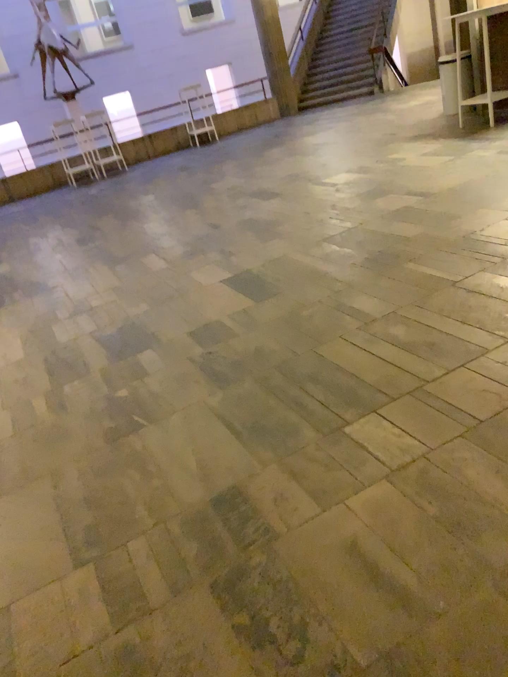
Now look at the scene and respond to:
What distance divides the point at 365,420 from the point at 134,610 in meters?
0.97

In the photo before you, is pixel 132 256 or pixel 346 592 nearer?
pixel 346 592

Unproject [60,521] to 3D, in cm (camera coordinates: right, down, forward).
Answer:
(-64, 64, 189)

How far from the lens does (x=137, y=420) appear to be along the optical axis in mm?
2346

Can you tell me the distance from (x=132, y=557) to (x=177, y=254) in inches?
121

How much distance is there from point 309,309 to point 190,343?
2.12 feet

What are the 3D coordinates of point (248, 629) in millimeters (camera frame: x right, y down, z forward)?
(-10, 722, 1359)

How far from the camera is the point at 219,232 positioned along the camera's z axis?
470cm

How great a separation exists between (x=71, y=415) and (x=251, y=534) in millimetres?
1230

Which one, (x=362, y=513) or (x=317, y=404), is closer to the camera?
(x=362, y=513)

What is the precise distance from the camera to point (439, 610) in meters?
1.28

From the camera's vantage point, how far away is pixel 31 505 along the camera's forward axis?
2.01m

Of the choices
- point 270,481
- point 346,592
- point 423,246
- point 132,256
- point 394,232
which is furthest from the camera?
point 132,256

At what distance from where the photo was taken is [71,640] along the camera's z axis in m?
1.46

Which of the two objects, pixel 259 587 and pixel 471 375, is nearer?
pixel 259 587

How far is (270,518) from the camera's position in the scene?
167 cm

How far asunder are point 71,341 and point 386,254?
1953 millimetres

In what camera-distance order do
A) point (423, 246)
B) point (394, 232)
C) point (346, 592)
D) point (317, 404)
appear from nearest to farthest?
point (346, 592) < point (317, 404) < point (423, 246) < point (394, 232)

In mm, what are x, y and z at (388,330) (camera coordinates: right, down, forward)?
(613, -3, 2527)

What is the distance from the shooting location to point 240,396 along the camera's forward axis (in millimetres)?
2324

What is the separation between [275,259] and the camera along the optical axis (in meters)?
3.77

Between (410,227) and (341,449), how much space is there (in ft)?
7.32

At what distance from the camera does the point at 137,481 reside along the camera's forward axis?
198 cm
